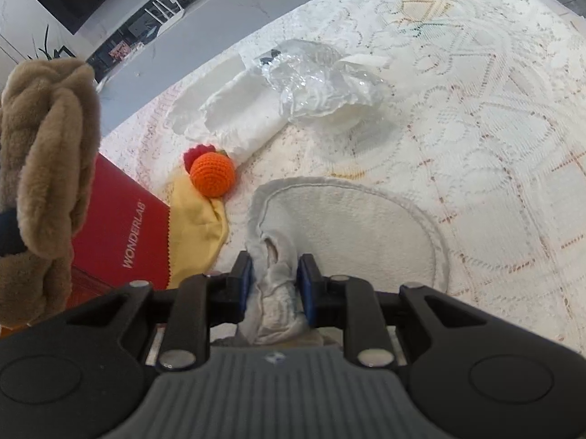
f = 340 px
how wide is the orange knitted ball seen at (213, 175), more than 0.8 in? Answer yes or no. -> Yes.
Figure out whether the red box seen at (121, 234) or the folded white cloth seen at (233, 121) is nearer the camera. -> red box
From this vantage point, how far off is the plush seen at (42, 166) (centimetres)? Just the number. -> 9.9
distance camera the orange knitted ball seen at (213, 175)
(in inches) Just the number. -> 11.8
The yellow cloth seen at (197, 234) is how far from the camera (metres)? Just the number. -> 0.298
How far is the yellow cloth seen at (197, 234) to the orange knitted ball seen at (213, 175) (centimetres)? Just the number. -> 5.5
